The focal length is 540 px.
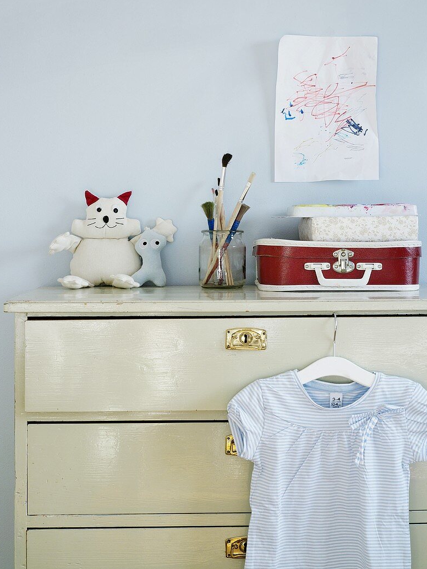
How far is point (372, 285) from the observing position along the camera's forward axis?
1.28 meters

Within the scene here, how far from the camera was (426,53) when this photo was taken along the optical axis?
1.56 meters

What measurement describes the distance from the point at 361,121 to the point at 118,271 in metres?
0.81

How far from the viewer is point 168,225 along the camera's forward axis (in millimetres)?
1500

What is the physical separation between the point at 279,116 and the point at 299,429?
0.88 metres

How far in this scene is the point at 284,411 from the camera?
1.14 meters

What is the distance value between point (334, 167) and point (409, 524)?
36.8 inches

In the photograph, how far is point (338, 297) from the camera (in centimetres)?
117

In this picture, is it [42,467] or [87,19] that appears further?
[87,19]

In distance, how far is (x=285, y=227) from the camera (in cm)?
157

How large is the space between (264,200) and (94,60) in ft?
2.04

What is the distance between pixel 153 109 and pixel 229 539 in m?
1.12

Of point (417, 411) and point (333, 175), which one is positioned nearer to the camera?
point (417, 411)

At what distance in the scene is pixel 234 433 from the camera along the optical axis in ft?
3.65

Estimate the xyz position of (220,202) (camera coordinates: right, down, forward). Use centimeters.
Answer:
(2, -21, 140)

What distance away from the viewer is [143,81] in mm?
1524

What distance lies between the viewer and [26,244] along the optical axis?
1541 mm

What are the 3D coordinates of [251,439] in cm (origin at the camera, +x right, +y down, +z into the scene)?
(8, 32, 111)

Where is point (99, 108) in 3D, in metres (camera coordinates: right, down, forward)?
(-0.32, -0.50, 1.52)

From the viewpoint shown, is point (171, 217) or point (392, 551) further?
point (171, 217)

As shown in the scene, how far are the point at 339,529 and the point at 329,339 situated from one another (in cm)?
40
